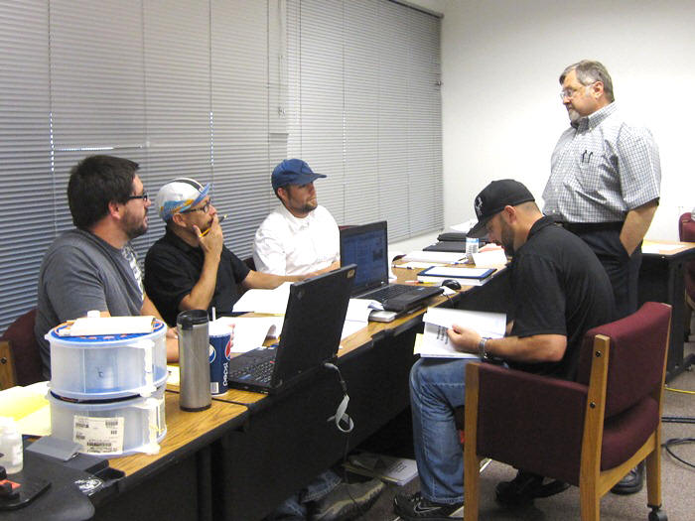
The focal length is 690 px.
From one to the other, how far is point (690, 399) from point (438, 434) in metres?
2.03

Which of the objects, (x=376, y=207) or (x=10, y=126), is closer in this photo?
(x=10, y=126)

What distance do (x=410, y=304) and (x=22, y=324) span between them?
1345 millimetres

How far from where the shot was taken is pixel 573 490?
106 inches

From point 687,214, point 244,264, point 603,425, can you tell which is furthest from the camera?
point 687,214

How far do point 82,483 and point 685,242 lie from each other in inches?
166

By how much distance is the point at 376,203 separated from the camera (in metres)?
5.12

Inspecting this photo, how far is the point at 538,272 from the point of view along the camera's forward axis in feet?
6.77

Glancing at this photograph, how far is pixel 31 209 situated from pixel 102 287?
85cm

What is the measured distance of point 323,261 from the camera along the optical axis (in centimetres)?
368

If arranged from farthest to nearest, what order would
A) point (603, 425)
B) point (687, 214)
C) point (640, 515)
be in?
1. point (687, 214)
2. point (640, 515)
3. point (603, 425)

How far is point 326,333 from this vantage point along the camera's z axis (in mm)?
1893

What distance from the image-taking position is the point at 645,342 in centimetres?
201

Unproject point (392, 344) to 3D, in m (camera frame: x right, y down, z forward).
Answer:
(0.18, 0.34, 2.79)

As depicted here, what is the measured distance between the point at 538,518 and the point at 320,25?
3195 millimetres

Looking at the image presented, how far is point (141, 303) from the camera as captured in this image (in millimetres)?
2354

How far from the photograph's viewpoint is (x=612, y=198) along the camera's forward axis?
323 cm

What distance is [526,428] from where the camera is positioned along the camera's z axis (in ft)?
6.79

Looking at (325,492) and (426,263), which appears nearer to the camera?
(325,492)

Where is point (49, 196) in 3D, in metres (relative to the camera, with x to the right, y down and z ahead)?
(-1.20, -0.26, 2.78)

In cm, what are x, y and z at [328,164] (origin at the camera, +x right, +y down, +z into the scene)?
(-13, -64, 457)

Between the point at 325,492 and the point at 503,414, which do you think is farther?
the point at 325,492

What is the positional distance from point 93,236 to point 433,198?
4127 millimetres
